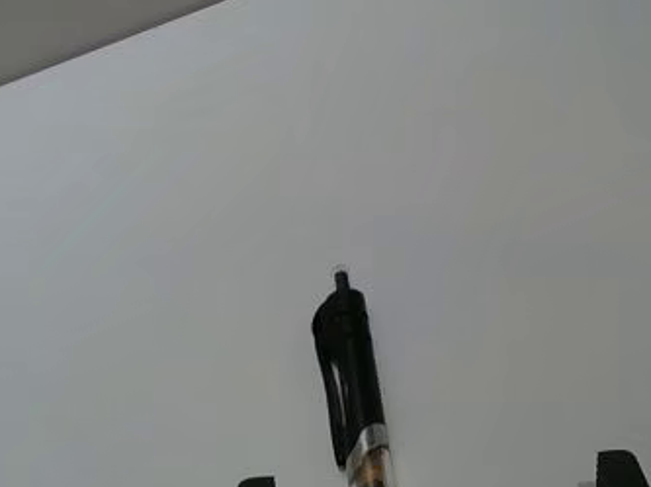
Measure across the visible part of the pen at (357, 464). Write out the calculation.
Physical span ~ 1.3 cm
Endpoints: (340, 468), (390, 459)
Span in the image = sqrt((390 - 340)**2 + (468 - 459)**2) = 51 px
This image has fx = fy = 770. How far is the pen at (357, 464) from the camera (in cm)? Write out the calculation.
Distance from the camera = focal length * physical span / span in the image = 770 * 1.3 / 51 = 19.6 cm
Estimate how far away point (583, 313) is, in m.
0.229
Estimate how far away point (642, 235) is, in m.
0.244
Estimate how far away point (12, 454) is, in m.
0.211
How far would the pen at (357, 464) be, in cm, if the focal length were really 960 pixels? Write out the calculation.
Distance from the camera = focal length * physical span / span in the image = 960 * 1.3 / 51 = 24.5 cm
